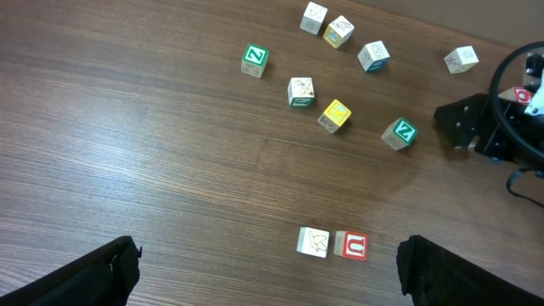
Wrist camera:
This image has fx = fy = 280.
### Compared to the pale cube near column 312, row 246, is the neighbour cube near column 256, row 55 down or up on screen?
up

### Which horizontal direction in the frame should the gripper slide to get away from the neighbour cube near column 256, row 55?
right

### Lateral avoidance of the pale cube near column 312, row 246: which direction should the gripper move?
left

